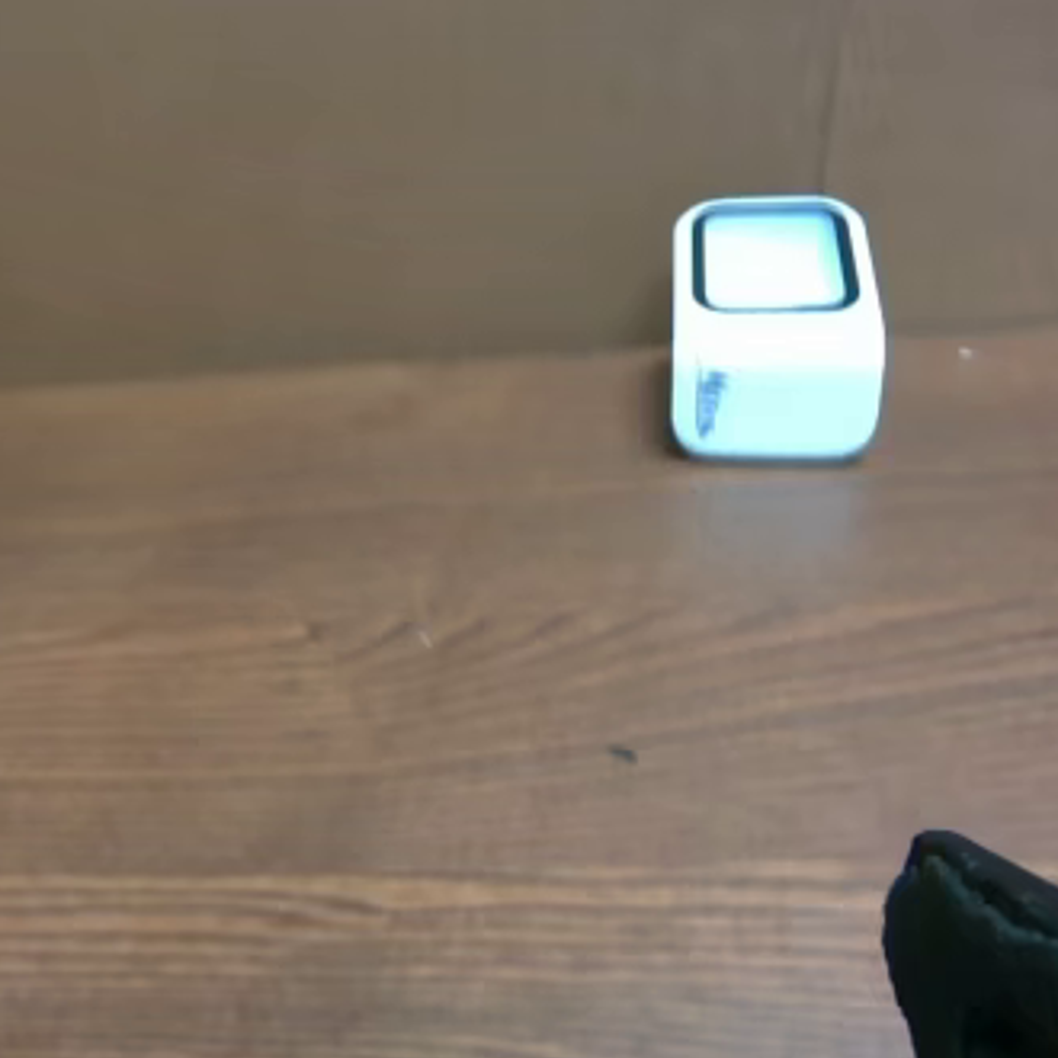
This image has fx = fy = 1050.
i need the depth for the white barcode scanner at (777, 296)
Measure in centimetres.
The estimated depth of the white barcode scanner at (777, 296) from the camera is 47.4 centimetres.
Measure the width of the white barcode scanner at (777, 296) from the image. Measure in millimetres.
Width-wise, the white barcode scanner at (777, 296) comes in at 89 millimetres.
